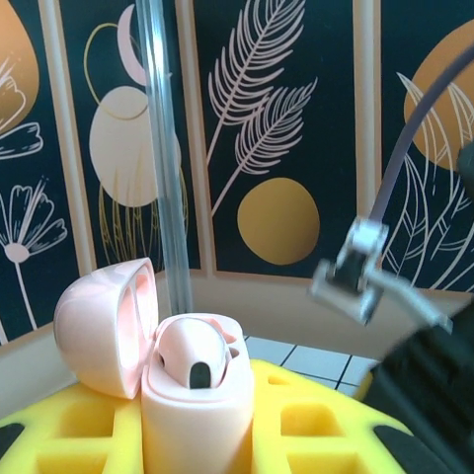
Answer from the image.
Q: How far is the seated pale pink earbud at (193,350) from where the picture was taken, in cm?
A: Roughly 6.9 cm.
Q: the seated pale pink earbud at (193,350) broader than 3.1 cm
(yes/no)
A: No.
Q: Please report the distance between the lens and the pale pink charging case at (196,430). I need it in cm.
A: Roughly 6.2 cm.
